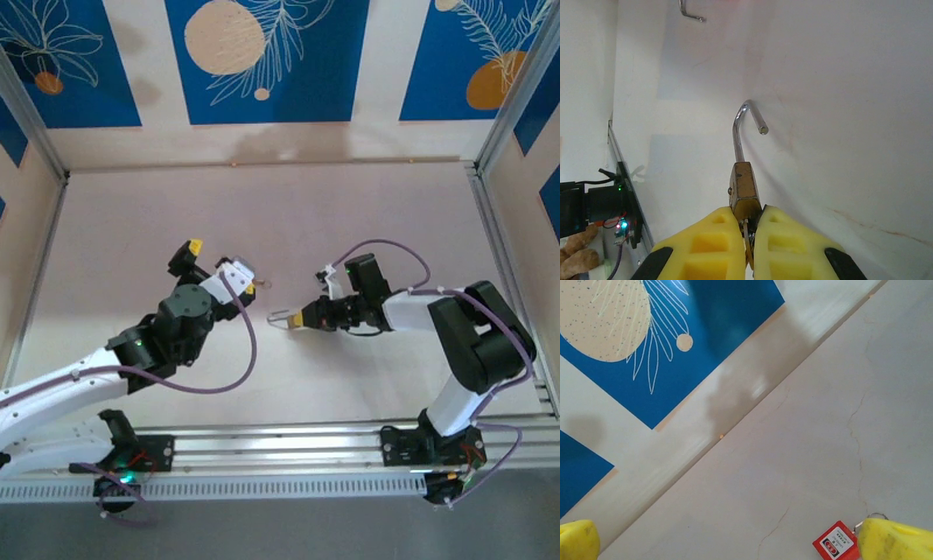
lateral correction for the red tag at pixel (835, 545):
Right.
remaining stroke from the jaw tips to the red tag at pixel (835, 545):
14.4 cm.
